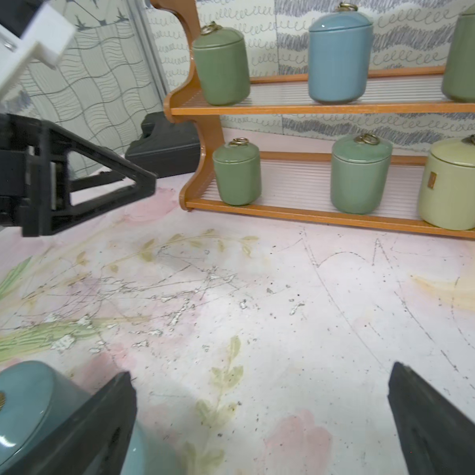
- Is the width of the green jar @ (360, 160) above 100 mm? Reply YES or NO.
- NO
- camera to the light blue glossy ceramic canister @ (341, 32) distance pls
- 291 mm
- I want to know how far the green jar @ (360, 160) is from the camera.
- 348 mm
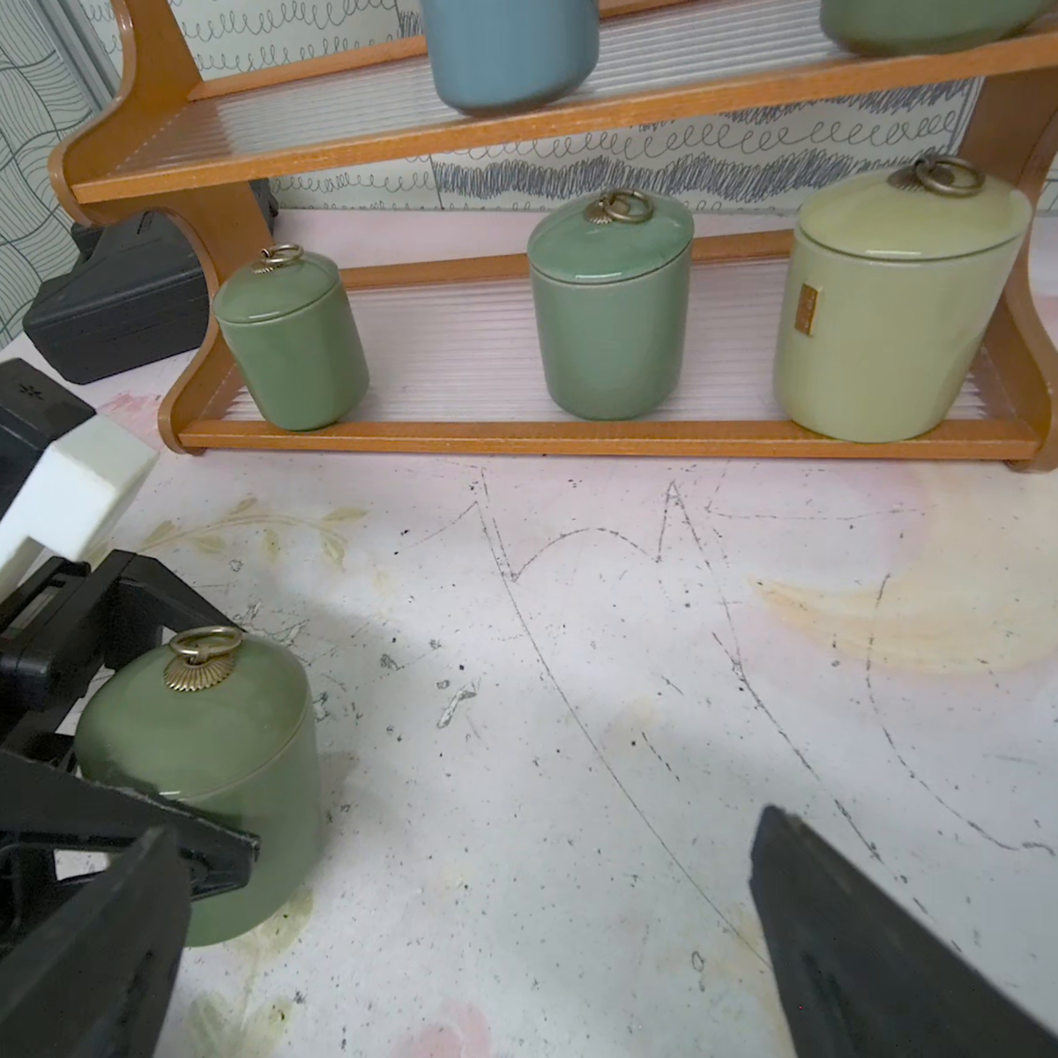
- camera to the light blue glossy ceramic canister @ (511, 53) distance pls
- 234 mm
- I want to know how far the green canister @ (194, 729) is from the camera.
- 188 mm
